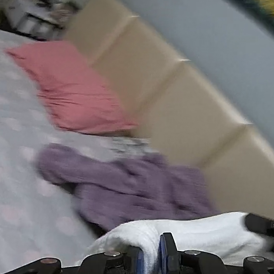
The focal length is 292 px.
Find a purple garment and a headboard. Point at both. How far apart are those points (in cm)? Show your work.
Purple garment: at (136, 187), depth ≈ 98.7 cm
Headboard: at (191, 94), depth ≈ 139.0 cm
Difference in the image plane ≈ 49.8 cm
Depth difference = 139.0 - 98.7 = 40.3 cm
Straight-line distance = √(difference in the image plane² + depth difference²) = √(49.8² + 40.3²) = 64.1 cm
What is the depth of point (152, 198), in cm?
98.6
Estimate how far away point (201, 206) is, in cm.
121.1
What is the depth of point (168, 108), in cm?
145.3
